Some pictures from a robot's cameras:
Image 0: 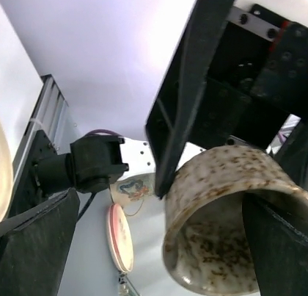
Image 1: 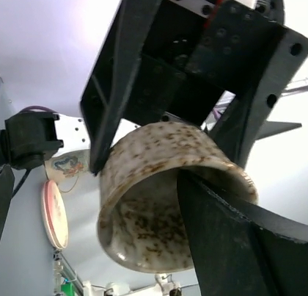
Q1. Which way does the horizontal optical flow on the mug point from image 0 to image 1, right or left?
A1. left

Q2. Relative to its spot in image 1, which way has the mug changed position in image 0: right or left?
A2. right

